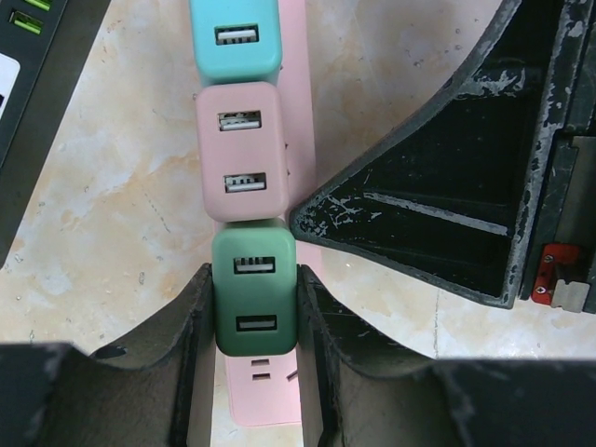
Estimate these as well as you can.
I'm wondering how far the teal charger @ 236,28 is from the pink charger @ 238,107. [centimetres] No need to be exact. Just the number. 2
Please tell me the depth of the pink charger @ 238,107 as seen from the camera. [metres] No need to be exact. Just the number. 0.12
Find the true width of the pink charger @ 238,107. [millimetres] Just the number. 25
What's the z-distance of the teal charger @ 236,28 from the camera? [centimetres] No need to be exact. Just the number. 11
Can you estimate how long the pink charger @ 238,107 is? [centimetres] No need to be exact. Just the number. 4
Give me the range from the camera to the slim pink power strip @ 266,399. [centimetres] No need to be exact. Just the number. 17
